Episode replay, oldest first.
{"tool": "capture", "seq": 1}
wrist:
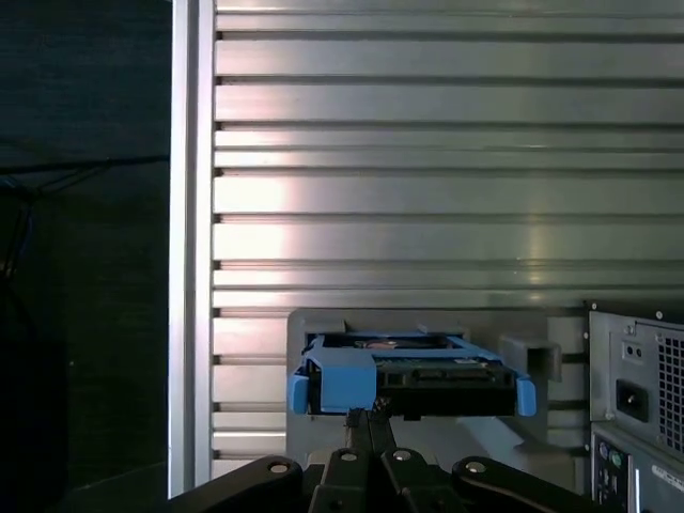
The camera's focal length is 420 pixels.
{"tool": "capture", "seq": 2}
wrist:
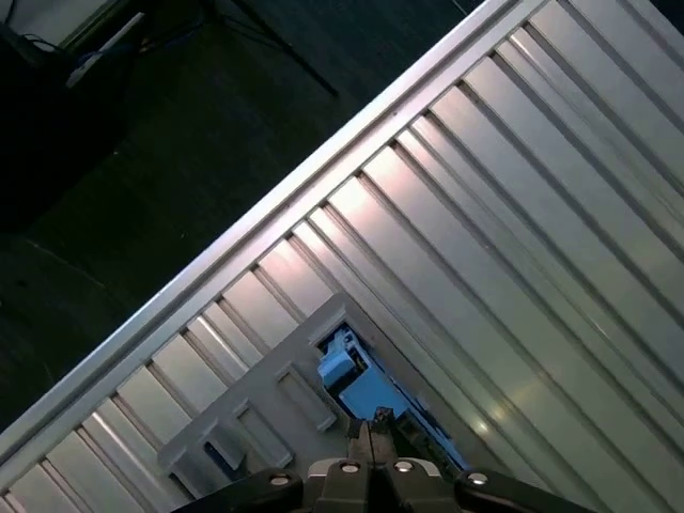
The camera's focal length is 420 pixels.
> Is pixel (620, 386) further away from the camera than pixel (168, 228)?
No.
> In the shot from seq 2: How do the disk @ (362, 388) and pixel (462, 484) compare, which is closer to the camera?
Pixel (462, 484).
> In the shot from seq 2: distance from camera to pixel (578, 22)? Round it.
Approximately 37 centimeters.
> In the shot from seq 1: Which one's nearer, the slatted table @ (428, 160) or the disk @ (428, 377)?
The disk.
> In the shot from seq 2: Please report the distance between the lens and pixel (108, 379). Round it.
Approximately 35 centimeters.
